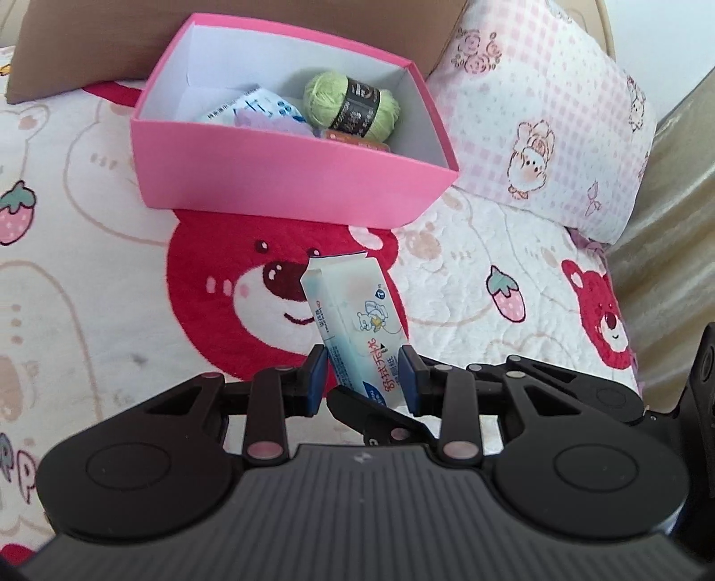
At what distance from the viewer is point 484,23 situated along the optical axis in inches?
13.77

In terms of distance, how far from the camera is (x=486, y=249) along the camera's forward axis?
428 millimetres

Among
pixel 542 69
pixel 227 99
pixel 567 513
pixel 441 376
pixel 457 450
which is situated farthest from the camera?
pixel 542 69

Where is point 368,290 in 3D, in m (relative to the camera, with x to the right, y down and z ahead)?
(0.004, 0.007, 0.163)

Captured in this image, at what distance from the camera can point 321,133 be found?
13.91 inches

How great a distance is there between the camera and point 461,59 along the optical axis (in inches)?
15.28

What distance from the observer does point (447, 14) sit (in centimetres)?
33.6

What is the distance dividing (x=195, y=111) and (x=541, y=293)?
1.724ft

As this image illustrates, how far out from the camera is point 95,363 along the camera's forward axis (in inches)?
7.33

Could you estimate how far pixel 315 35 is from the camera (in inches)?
12.43

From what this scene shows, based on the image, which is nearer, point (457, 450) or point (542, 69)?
point (457, 450)

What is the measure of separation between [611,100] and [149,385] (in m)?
0.80

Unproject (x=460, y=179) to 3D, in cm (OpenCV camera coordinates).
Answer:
(14.3, -13.7, 44.7)

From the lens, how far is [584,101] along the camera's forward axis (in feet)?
1.42

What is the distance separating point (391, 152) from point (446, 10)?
22.3 cm

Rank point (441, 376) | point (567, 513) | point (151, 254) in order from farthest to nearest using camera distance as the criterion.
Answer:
point (151, 254) > point (441, 376) > point (567, 513)

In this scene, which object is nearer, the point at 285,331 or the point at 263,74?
the point at 285,331

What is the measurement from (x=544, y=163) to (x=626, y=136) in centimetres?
27.9

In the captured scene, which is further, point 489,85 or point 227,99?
point 489,85

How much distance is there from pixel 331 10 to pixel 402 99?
149 millimetres

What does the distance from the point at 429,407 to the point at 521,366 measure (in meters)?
0.09

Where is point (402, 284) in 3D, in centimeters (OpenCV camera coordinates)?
(4.4, 0.9, 34.9)

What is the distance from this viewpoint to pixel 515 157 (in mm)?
447
